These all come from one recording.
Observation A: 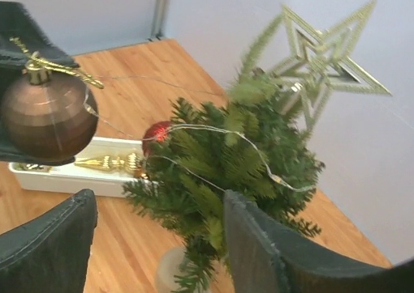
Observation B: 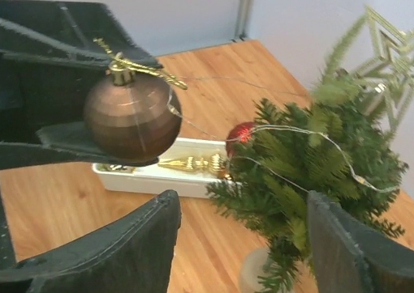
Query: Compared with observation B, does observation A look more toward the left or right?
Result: right
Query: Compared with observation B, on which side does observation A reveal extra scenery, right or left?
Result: right
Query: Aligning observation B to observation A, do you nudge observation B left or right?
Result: left
